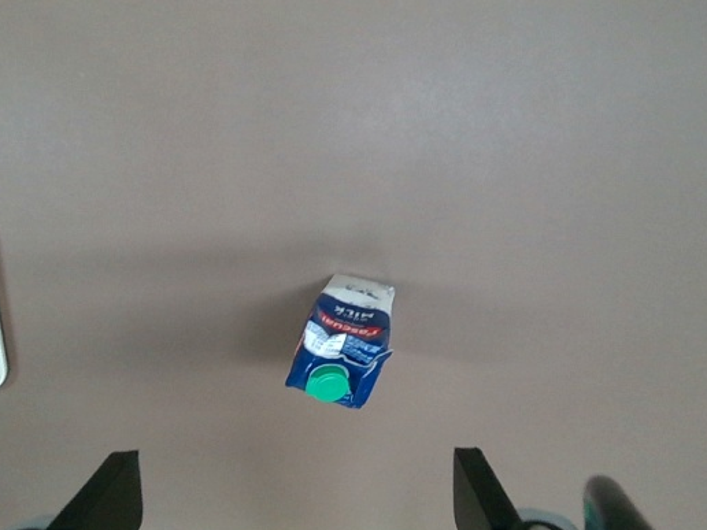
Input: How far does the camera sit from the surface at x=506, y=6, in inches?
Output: About 22.1 inches.
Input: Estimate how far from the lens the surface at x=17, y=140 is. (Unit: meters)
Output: About 0.591 meters.
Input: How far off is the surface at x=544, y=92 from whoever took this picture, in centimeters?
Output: About 57.6 centimeters.
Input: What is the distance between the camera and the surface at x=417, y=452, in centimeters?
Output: About 65.5 centimeters.
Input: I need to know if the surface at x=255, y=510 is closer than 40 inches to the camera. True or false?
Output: True.
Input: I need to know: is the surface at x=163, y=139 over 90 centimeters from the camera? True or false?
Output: False.
